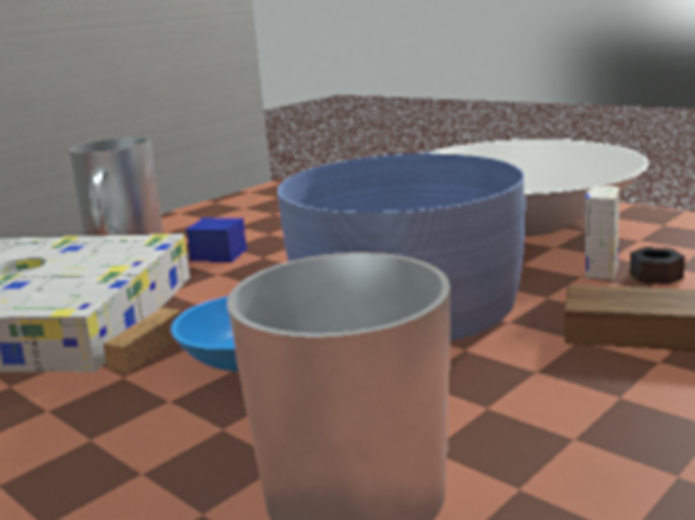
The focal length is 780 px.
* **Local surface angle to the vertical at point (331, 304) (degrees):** 3 degrees
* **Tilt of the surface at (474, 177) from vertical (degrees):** 1 degree
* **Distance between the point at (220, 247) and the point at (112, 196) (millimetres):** 114 mm
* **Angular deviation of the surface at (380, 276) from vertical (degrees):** 2 degrees
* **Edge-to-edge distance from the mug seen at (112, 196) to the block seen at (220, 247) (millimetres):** 55 mm
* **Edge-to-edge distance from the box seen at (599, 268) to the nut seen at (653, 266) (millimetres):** 9 mm
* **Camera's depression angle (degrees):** 19 degrees
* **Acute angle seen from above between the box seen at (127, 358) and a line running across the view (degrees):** 65 degrees
